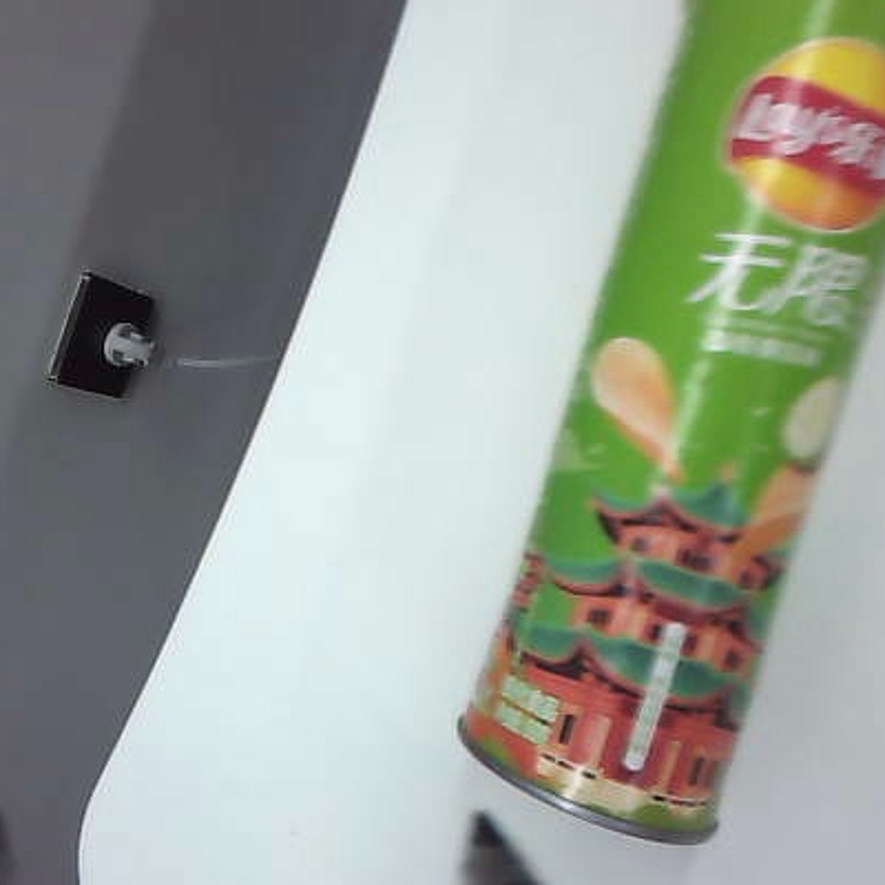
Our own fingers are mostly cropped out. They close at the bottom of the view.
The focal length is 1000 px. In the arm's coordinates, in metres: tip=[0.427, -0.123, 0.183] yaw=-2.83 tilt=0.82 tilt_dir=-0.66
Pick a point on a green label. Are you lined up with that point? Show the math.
Green label: at (742, 286)
Going straight down, the gripper lands at: (650, 704)
Gap right in the picture ~ 0.024 m
Gap up in the picture ~ 0.096 m
Picture right, in the arm's axes = (cos(yaw), sin(yaw)) = (cos(-2.83), sin(-2.83)) = (-0.952, -0.307)
Picture up, in the arm's axes = (-sin(yaw), cos(yaw)) = (0.307, -0.952)
Move = gap right * picture right + gap up * picture up = 0.024 * (-0.952, -0.307) + 0.096 * (0.307, -0.952) = (0.007, -0.099) m
Target = tip + move = (0.427, -0.123) + (0.007, -0.099) = (0.434, -0.222) m
Length of the move = sqrt(0.007**2 + (-0.099)**2) = 0.099 m
Lined up (within 0.02 m)? 0.099 >= 0.02, so no
